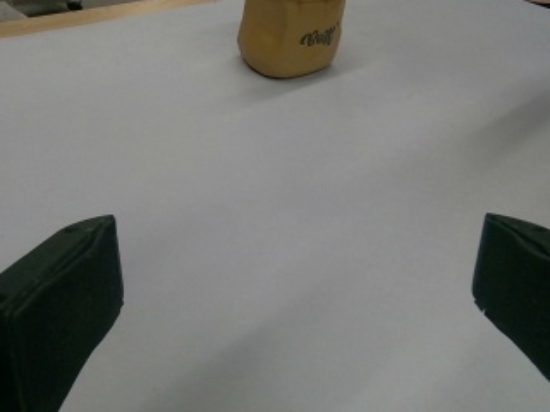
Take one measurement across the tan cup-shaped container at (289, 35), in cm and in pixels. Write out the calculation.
True size ≈ 8.2 cm
Edge pixels: (238, 38), (339, 38)
Apparent size = 339 − 238 = 101 px
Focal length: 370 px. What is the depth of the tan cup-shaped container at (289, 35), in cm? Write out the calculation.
Distance from the camera = focal length × true size ÷ apparent size = 370 × 8.2 ÷ 101 = 30.0 cm
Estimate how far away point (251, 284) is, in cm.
17.0
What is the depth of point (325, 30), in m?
0.285
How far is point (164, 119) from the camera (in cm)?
25.5
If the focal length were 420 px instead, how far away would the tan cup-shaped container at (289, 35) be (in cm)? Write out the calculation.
Distance from the camera = focal length × true size ÷ apparent size = 420 × 8.2 ÷ 101 = 34.1 cm
